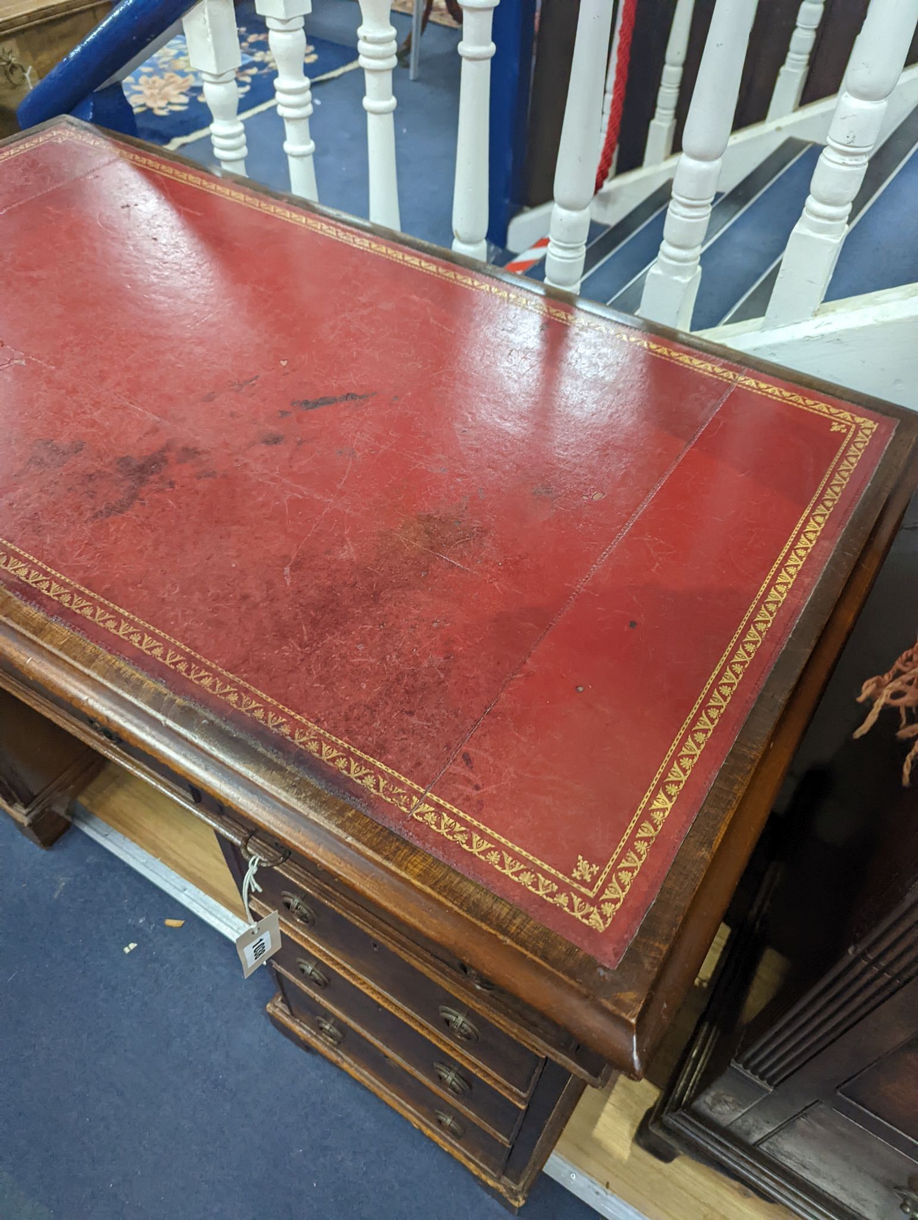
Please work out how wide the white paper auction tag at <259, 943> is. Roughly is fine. 34 mm
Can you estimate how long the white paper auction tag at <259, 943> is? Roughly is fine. 67 mm
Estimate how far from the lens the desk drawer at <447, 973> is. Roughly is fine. 869 mm
